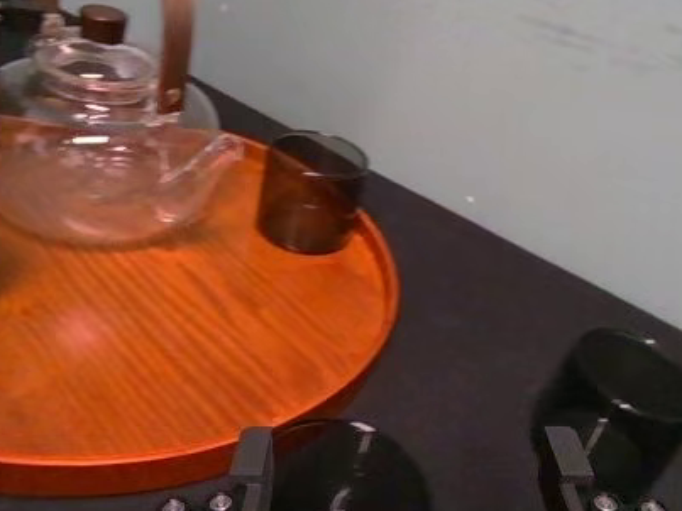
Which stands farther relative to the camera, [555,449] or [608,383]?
[608,383]

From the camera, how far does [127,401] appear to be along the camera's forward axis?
0.999 ft

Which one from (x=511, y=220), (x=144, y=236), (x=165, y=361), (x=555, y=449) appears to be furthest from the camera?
(x=511, y=220)

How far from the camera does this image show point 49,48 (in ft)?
1.240

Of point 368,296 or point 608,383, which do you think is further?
point 368,296

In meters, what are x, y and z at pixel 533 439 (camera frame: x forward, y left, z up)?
(0.340, -0.100, -0.095)

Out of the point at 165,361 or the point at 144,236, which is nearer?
the point at 165,361

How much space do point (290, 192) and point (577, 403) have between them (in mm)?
212

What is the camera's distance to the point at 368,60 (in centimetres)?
56.7

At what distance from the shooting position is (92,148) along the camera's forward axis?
0.364 metres

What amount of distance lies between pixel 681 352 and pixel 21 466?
400 mm

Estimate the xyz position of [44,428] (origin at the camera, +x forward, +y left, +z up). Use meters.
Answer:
(0.283, 0.122, -0.072)

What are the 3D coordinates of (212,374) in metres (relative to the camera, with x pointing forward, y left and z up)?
(0.330, 0.062, -0.058)

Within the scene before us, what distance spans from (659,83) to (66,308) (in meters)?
0.394

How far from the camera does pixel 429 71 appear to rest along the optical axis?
53.6 cm

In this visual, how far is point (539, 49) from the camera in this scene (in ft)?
1.568

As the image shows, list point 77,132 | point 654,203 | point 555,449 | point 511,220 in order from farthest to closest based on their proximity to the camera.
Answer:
point 511,220, point 654,203, point 77,132, point 555,449

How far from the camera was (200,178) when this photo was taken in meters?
0.381

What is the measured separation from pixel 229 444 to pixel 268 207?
7.48 inches

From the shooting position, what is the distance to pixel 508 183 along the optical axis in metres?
0.526

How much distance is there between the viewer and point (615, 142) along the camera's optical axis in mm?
466

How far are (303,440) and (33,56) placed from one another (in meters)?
0.269

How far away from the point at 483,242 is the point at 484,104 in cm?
10.9
